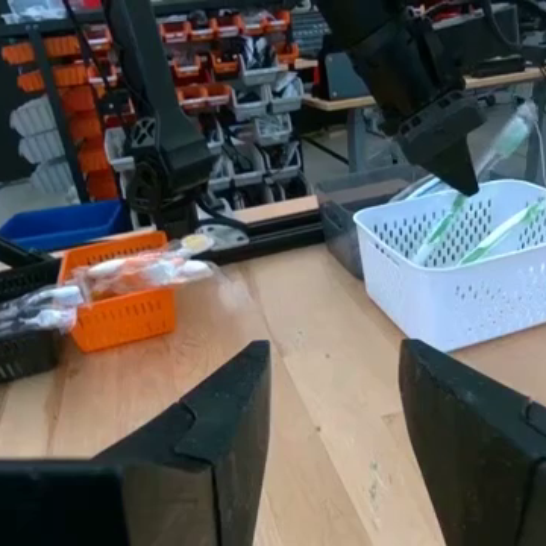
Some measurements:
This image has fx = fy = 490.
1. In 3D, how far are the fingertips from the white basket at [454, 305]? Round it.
11 in away.
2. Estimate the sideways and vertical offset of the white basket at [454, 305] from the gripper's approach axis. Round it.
It's 5 in right and 4 in down.
